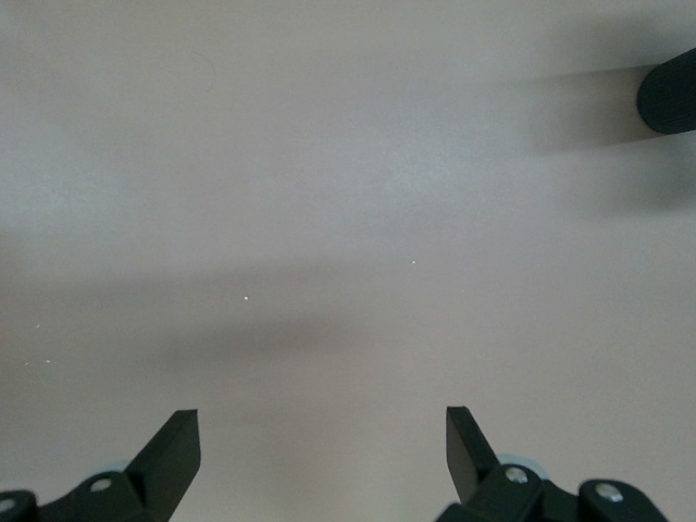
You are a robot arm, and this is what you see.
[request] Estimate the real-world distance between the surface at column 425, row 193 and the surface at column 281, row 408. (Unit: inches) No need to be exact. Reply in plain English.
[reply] Measured point to point, the surface at column 425, row 193 and the surface at column 281, row 408 are 15 in apart.
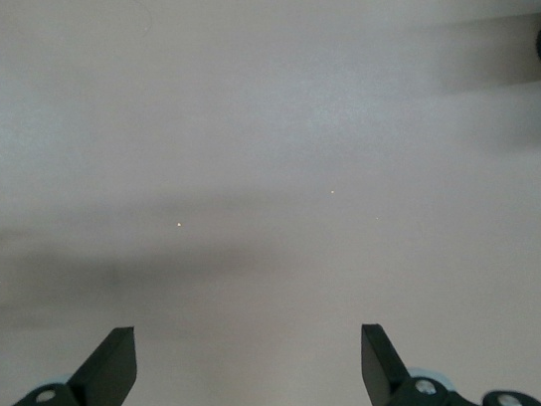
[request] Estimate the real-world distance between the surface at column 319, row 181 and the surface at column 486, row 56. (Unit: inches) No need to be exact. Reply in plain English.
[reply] Measured point to point, the surface at column 319, row 181 and the surface at column 486, row 56 are 12 in apart.
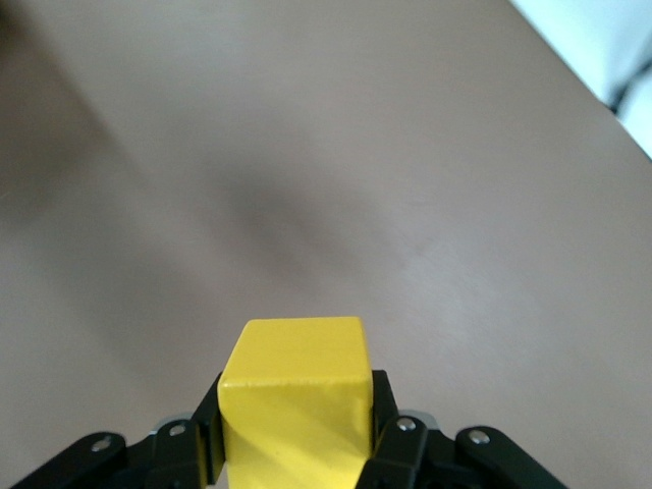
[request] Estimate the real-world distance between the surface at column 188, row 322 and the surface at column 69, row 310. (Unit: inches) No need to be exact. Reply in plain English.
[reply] Measured point to point, the surface at column 188, row 322 and the surface at column 69, row 310 are 5 in apart.
